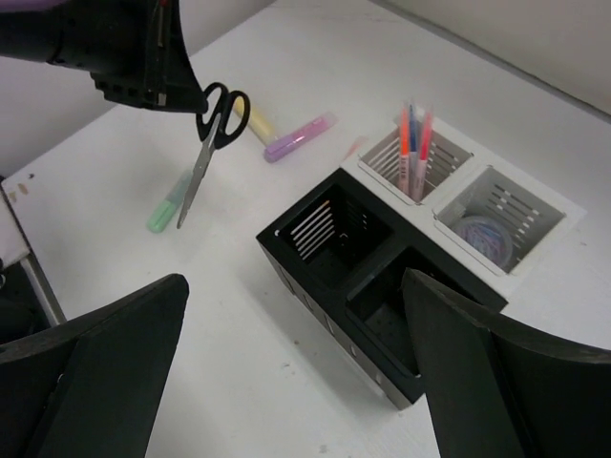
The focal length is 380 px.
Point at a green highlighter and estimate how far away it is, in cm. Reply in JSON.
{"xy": [166, 209], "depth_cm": 51.7}
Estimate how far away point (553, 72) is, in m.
0.536
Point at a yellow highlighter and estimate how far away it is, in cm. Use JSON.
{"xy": [260, 126], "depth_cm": 56.3}
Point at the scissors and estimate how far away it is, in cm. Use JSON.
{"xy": [213, 134], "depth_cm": 37.9}
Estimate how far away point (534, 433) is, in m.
0.064
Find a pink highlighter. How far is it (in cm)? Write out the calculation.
Position in the image: (284, 145)
Endpoints: (264, 158), (334, 115)
Span in pixels = √((334 − 264)² + (158 − 115)²) = 82 px
True span ≈ 12.5 cm
Depth = focal length × true span ÷ span in pixels = 380 × 12.5 ÷ 82 = 57.9 cm
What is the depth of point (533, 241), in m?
0.349
